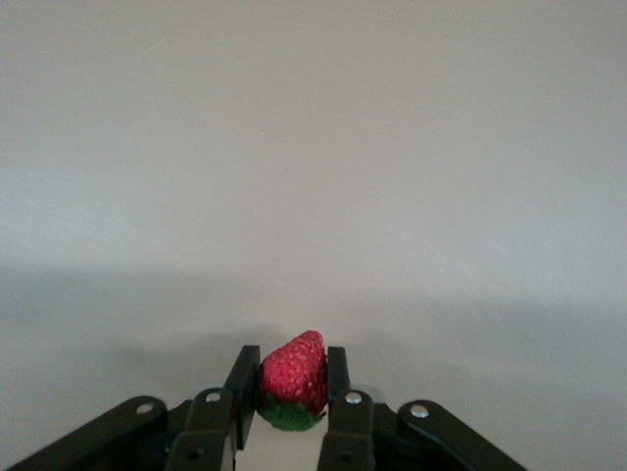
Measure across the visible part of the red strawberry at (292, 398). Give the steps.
Real span: about 3.2 cm
Edges: (292, 340), (292, 430)
Apparent span = 430 - 340 = 90 px
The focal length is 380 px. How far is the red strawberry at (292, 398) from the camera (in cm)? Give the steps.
Depth = focal length * real span / apparent span = 380 * 3.2 / 90 = 13.5 cm
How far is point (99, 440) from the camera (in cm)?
9.5
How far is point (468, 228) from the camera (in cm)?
21.5
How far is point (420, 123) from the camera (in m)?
0.220
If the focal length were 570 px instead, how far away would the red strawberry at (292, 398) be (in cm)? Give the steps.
Depth = focal length * real span / apparent span = 570 * 3.2 / 90 = 20.3 cm
